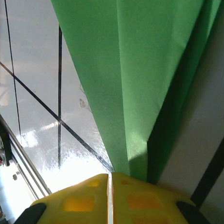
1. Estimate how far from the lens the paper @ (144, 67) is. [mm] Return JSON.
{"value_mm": 69}
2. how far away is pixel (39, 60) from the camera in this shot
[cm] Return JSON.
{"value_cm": 14.2}
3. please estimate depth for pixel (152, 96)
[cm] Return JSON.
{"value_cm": 7.0}
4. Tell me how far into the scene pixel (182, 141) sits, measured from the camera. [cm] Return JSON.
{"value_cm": 6.9}
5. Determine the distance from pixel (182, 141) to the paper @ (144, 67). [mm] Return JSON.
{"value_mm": 30}
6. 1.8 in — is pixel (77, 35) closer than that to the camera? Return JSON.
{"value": false}
